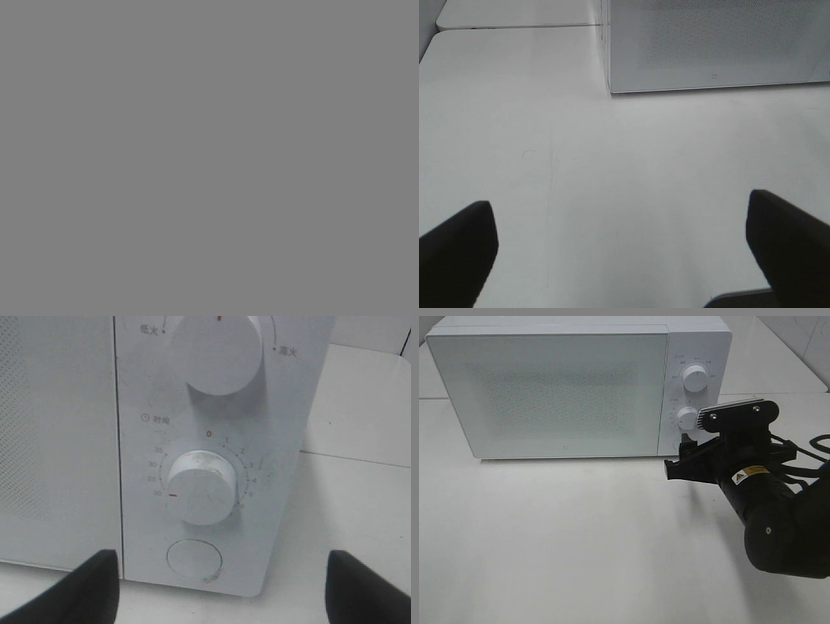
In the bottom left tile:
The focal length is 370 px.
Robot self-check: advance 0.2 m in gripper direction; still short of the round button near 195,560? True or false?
False

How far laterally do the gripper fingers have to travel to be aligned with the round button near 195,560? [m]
Left: 0.017 m

